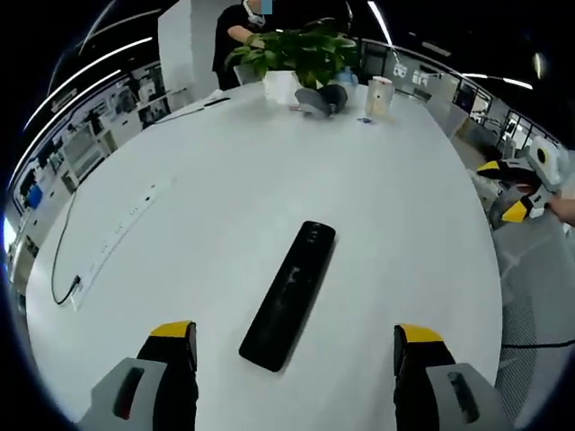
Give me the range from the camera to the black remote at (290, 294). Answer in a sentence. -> Measured from the camera, the black remote at (290, 294) is 0.163 meters away.
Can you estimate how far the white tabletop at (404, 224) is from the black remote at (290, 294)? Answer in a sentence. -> The Euclidean distance from the black remote at (290, 294) to the white tabletop at (404, 224) measures 0.176 meters.
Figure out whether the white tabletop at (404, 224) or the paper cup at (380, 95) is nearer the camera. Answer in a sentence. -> Of the paper cup at (380, 95) and the white tabletop at (404, 224), the one in front from the camera's view is the white tabletop.
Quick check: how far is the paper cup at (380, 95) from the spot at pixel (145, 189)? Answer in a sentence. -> Going straight from the paper cup at (380, 95) to the spot at pixel (145, 189) covers 0.633 meters.
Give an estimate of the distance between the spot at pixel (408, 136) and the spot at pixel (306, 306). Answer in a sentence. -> The segment joining the spot at pixel (408, 136) and the spot at pixel (306, 306) has a length of 0.539 meters.
